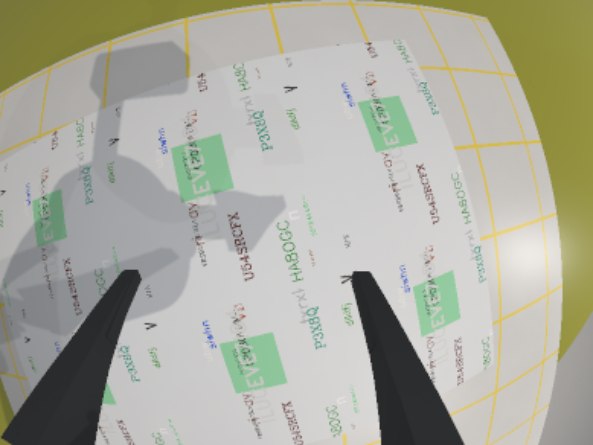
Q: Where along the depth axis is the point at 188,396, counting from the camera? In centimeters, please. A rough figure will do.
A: 12 centimeters or so.
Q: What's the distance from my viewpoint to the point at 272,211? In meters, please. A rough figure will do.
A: It's 0.13 meters away.
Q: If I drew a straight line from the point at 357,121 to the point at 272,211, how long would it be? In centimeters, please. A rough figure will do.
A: Somewhere around 6 centimeters.
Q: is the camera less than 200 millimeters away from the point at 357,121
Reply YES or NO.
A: YES
